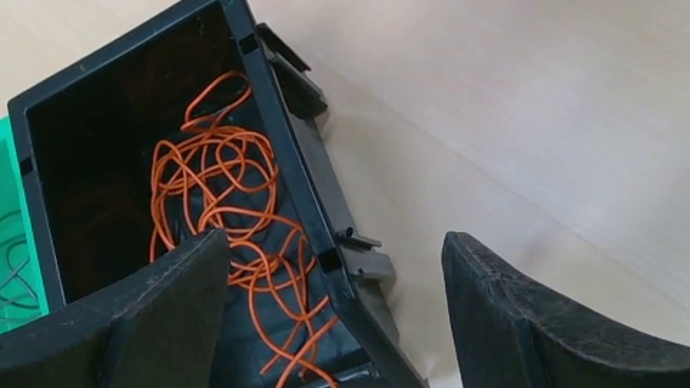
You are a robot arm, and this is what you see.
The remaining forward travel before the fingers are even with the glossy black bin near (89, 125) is 10.7 cm.
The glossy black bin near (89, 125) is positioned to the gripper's left.
